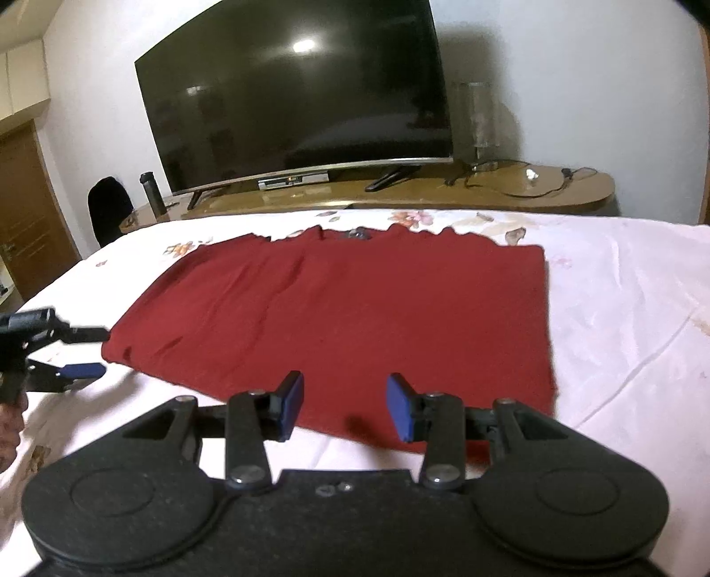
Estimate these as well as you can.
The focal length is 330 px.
[request] Is the spot at <245, 358> at less than 60 centimetres from the camera?
[reply] Yep
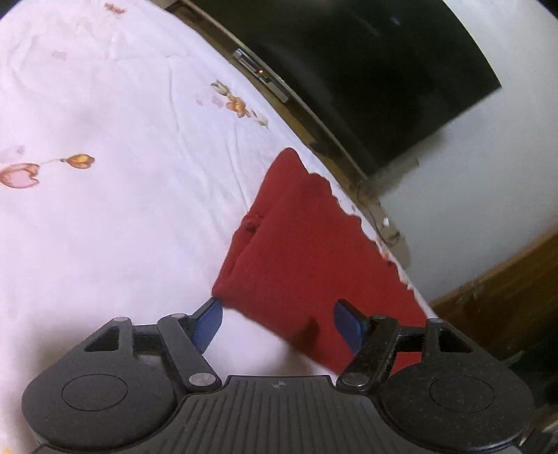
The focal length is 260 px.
[request] Is the spot at <360, 59> at less than 40 centimetres from the camera?
[reply] Nope
